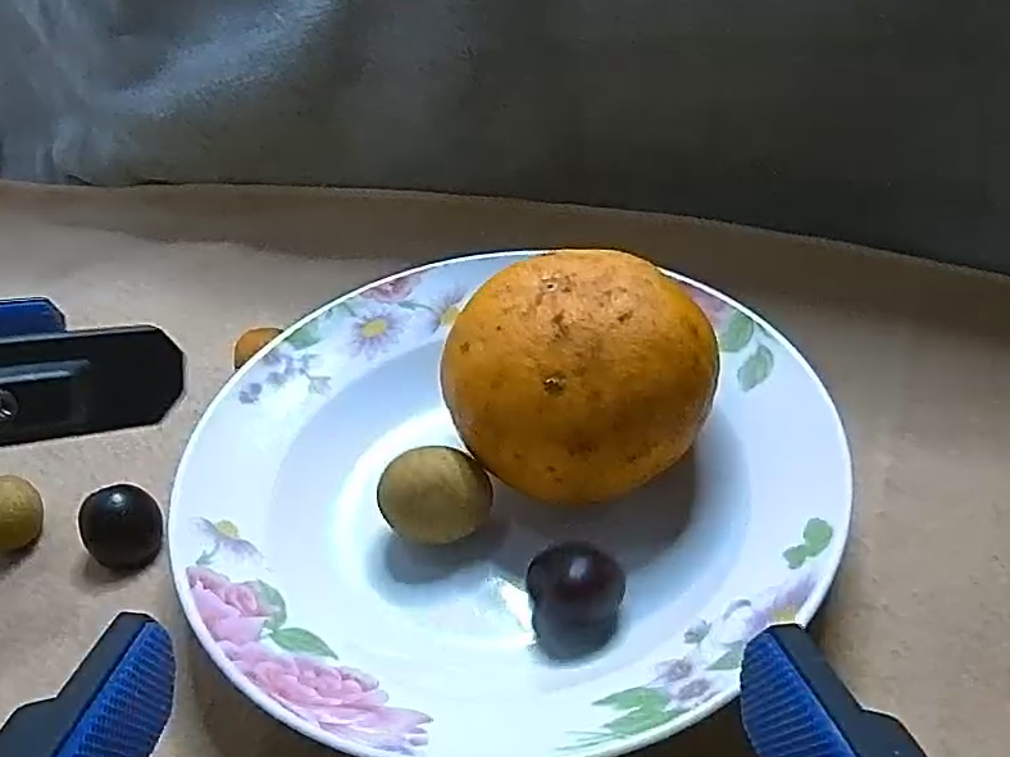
Question: Does the yellow-brown fruit @ (577, 372) surpass 31 mm in width? True or false?
Answer: true

Question: Distance of the flowered plate from the lens? (Unit: millimeters)
Answer: about 185 mm

